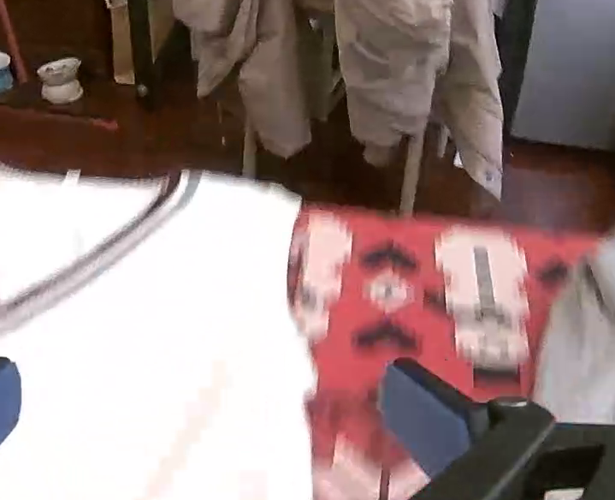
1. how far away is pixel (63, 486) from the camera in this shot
Its depth is about 286 mm.
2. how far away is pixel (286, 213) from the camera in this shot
Its depth is about 468 mm.
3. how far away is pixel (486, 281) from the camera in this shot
Its depth is about 431 mm.
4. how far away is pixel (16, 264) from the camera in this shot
Its depth is about 409 mm.
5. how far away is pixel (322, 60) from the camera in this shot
Its depth is about 1159 mm.
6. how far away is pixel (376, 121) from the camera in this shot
Its depth is about 1071 mm.
